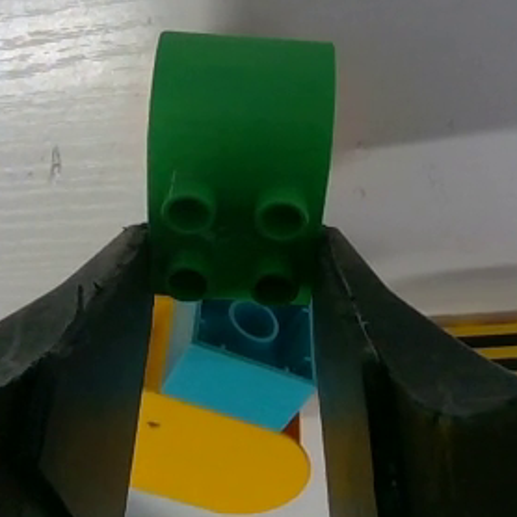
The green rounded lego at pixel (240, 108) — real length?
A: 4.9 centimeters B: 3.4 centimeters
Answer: A
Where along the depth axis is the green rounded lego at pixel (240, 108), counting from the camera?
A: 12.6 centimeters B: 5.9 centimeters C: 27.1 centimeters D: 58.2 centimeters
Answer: A
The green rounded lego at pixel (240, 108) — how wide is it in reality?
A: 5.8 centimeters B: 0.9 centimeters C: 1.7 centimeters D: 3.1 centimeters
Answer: D
